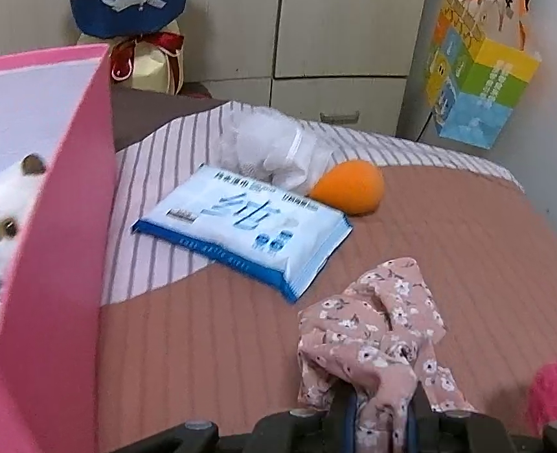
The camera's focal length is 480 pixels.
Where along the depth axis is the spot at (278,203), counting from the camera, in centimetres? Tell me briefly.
Maybe 32.4 centimetres.
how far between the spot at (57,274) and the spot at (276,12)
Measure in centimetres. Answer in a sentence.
It comes to 91.4 centimetres.
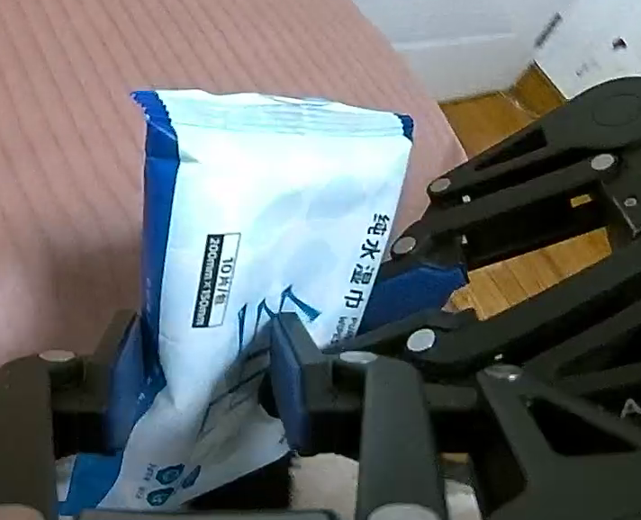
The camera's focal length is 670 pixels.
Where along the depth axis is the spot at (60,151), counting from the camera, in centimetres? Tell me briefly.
Maybe 28.3 centimetres.
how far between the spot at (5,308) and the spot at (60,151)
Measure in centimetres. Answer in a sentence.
It comes to 8.3 centimetres.
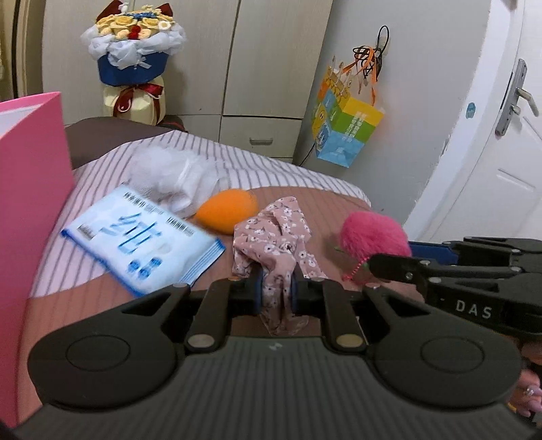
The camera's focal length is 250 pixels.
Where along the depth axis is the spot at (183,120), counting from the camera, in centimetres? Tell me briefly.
Maybe 83.6 centimetres.
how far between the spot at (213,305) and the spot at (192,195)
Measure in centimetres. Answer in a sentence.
It comes to 14.6 centimetres.
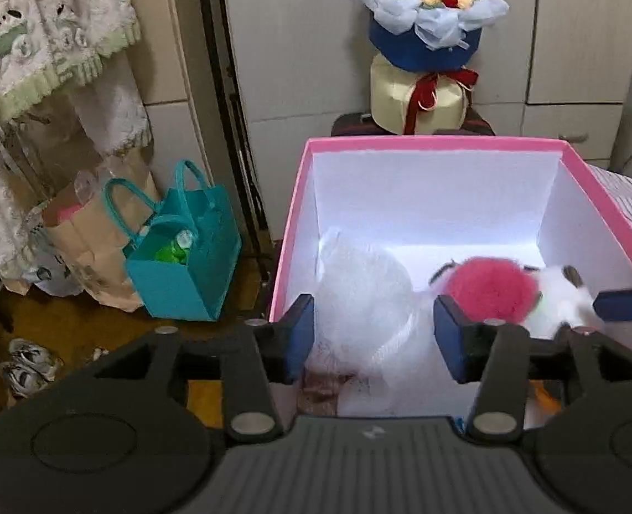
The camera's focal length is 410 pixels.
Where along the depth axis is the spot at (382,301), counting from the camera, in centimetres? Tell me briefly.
Maybe 14.3 centimetres.
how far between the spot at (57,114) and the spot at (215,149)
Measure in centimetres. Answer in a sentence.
It comes to 49.7 centimetres.
